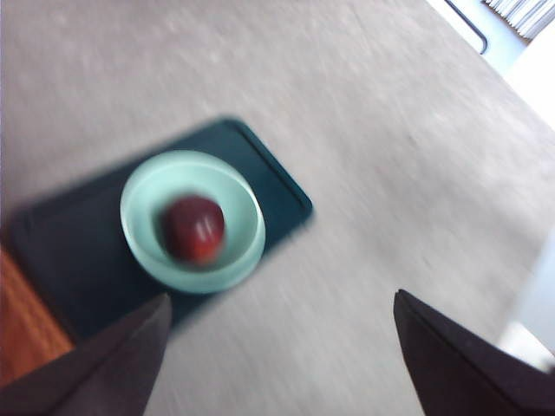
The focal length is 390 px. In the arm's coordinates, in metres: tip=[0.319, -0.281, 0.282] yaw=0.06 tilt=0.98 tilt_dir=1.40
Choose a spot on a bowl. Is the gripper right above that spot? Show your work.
Bowl: pixel (143, 235)
Spot straight below the gripper: (186, 408)
Offset right in the image: about -0.060 m
Offset up in the image: about 0.139 m
Image right, in the arm's axes = (cos(yaw), sin(yaw)) = (cos(0.06), sin(0.06)) = (0.998, 0.060)
Image up, in the arm's axes = (-sin(yaw), cos(yaw)) = (-0.060, 0.998)
Move = offset right * image right + offset up * image up = -0.060 * (0.998, 0.060) + 0.139 * (-0.060, 0.998) = (-0.068, 0.135) m
Target = tip + move = (0.319, -0.281) + (-0.068, 0.135) = (0.251, -0.146) m
Length of the move = sqrt((-0.068)^2 + 0.135^2) = 0.151 m
Lined up (within 0.02 m)? 0.151 >= 0.02, so no
